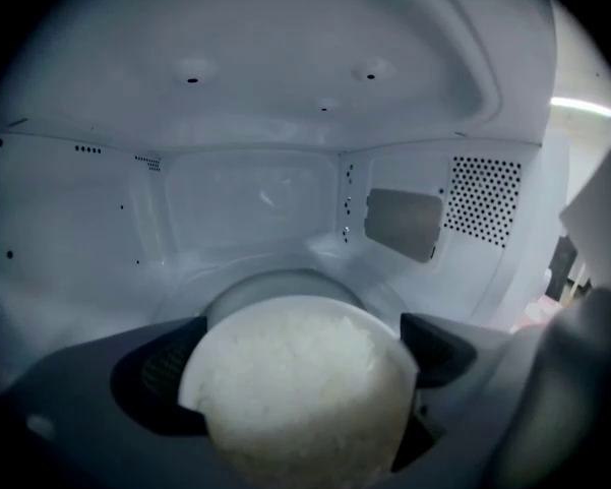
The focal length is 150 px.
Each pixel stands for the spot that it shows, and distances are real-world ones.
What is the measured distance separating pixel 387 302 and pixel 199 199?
274 millimetres

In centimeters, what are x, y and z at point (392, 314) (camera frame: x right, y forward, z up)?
(9.0, 13.8, -7.3)

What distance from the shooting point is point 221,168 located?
182 mm

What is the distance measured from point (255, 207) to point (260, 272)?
0.098 metres

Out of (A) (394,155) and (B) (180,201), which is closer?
(A) (394,155)

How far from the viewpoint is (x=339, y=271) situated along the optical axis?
22.1 cm

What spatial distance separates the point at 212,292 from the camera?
17.6 centimetres

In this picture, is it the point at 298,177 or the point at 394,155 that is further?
the point at 298,177

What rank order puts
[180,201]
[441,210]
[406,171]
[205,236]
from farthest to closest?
[205,236]
[180,201]
[406,171]
[441,210]

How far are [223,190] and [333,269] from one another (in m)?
0.198

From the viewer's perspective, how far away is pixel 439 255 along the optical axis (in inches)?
4.75

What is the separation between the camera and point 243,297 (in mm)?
170

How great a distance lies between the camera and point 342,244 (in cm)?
26.9

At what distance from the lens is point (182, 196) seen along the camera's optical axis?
173 mm

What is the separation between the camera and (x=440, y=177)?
0.107m

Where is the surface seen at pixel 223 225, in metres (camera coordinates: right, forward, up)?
(-0.123, 0.211, 0.029)

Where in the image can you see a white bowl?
(297, 394)

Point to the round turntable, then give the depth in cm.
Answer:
(281,286), 19.3 cm

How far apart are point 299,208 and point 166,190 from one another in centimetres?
20.1
